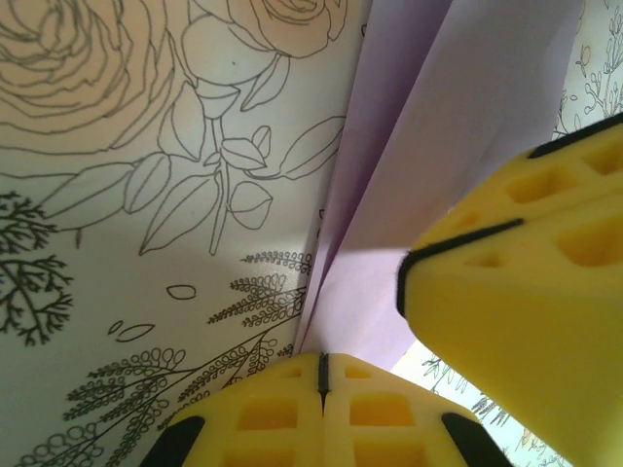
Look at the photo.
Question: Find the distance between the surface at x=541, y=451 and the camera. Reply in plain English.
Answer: The surface at x=541, y=451 has a depth from the camera of 22.9 centimeters.

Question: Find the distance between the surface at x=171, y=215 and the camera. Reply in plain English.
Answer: The surface at x=171, y=215 has a depth from the camera of 6.5 centimeters.

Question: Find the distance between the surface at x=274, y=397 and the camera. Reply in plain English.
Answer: The surface at x=274, y=397 has a depth from the camera of 7.1 centimeters.

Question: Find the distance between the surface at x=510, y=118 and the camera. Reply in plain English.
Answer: The surface at x=510, y=118 has a depth from the camera of 11.5 centimeters.

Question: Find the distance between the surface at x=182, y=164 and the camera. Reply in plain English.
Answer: The surface at x=182, y=164 has a depth from the camera of 6.5 centimeters.

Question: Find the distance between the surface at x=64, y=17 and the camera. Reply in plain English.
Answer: The surface at x=64, y=17 has a depth from the camera of 5.1 centimeters.

